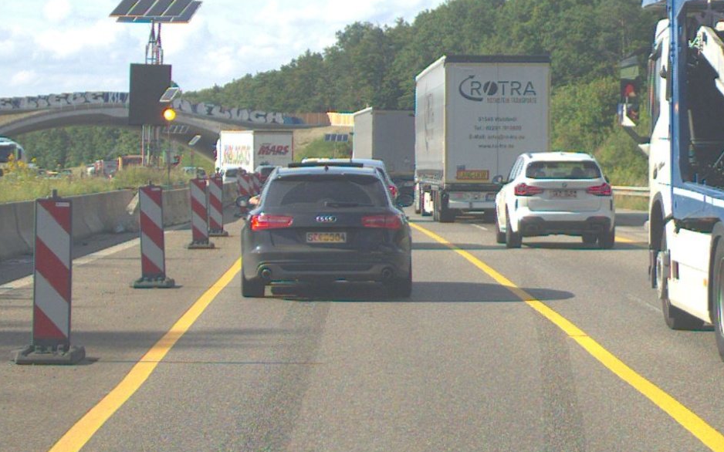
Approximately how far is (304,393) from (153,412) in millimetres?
1655

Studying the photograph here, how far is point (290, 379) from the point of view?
18083 mm

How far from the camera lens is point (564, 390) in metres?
17.5

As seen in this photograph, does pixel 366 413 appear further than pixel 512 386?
No

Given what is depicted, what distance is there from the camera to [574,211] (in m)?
45.0

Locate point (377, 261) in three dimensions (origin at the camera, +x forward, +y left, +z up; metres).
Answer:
(27.63, -0.17, -0.37)

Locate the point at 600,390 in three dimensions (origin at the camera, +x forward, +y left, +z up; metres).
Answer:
(17.43, -1.57, -1.08)

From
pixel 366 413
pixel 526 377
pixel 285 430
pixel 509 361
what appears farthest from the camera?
pixel 509 361

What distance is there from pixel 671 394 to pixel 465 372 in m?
2.01

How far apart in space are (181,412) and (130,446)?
192 centimetres

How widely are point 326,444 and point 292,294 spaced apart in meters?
14.3

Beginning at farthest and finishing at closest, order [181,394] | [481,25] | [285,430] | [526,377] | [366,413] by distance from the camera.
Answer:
[481,25] → [526,377] → [181,394] → [366,413] → [285,430]

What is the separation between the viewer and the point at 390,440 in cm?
1433

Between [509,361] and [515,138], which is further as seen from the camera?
[515,138]

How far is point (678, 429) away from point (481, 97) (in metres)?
48.3

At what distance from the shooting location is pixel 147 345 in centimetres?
2127

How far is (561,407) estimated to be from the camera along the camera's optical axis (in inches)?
639

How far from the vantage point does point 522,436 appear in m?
14.5

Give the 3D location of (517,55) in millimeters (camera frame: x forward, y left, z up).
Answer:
(63113, -3723, 4041)

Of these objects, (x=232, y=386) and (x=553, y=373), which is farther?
(x=553, y=373)

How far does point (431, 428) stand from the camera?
15.0 meters

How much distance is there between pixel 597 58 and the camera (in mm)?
62905

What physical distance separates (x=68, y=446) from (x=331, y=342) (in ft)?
26.0
